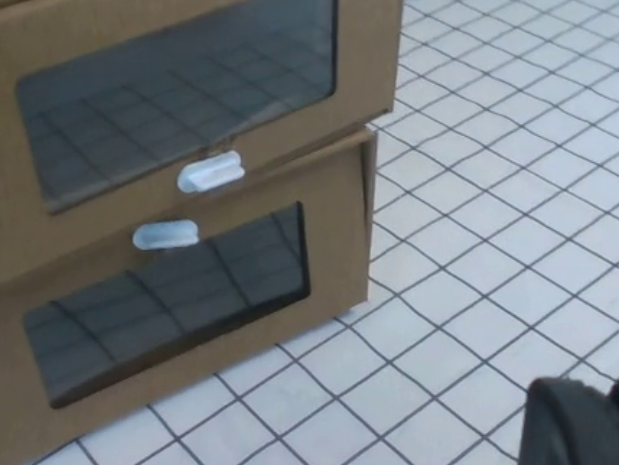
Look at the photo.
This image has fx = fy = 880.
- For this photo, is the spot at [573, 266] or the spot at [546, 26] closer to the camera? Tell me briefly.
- Going with the spot at [573, 266].
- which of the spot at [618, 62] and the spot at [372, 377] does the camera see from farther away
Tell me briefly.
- The spot at [618, 62], I'd say.
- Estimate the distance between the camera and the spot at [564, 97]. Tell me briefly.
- Its depth is about 808 mm.
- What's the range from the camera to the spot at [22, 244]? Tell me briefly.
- About 411 mm from the camera.
